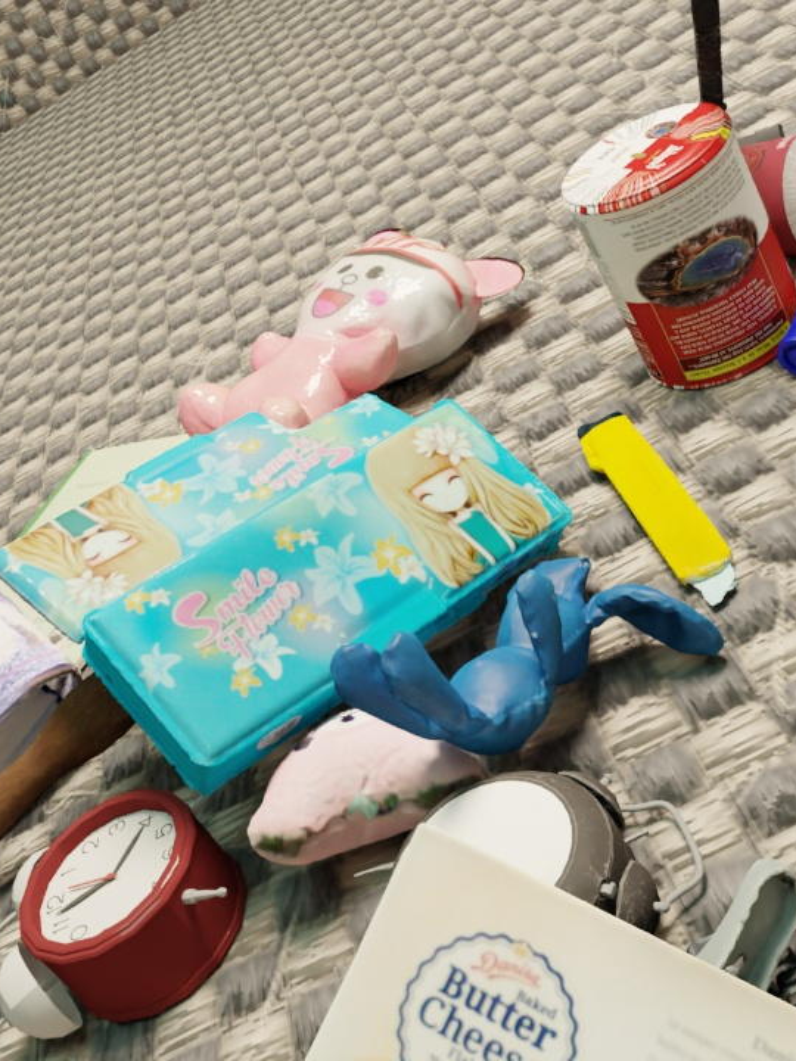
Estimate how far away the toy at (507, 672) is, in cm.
54.8
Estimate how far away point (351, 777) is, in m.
0.551
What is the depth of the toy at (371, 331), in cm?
86.1
